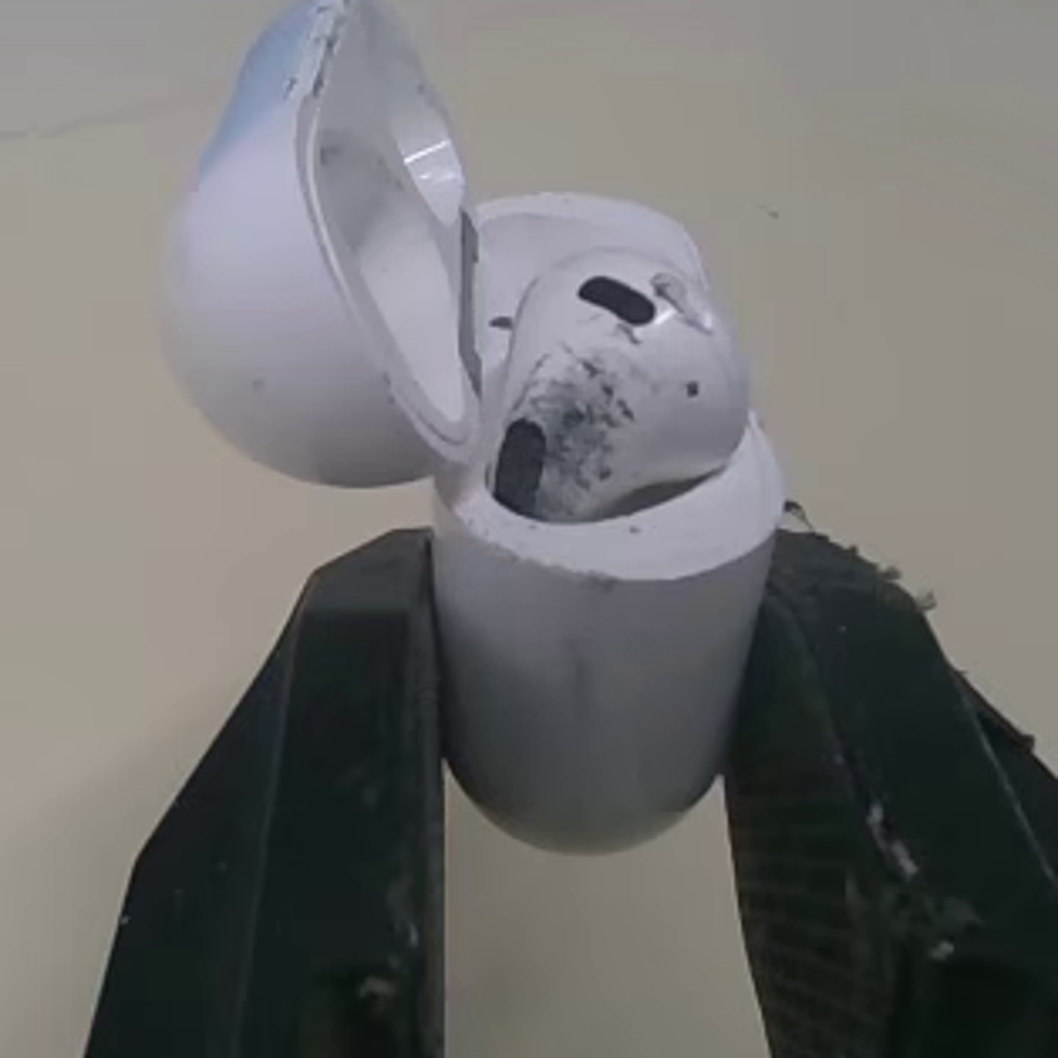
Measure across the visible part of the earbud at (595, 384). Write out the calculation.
Real size ≈ 1.4 cm
Endpoints: (496, 389), (745, 379)
Apparent size = √((745 − 496)² + (389 − 379)²) = 249 px
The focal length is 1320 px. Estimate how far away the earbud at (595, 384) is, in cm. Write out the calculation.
Distance from the camera = focal length × real size ÷ apparent size = 1320 × 1.4 ÷ 249 = 7.4 cm
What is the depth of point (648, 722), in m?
0.076
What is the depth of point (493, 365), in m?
0.075
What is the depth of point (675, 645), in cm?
7.3
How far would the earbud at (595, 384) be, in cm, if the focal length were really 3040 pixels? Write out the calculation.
Distance from the camera = focal length × real size ÷ apparent size = 3040 × 1.4 ÷ 249 = 17.1 cm
